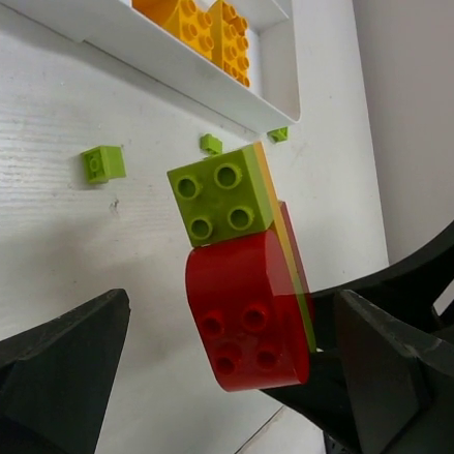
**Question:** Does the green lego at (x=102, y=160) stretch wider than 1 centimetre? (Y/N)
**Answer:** Y.

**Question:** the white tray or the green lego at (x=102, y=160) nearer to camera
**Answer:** The green lego.

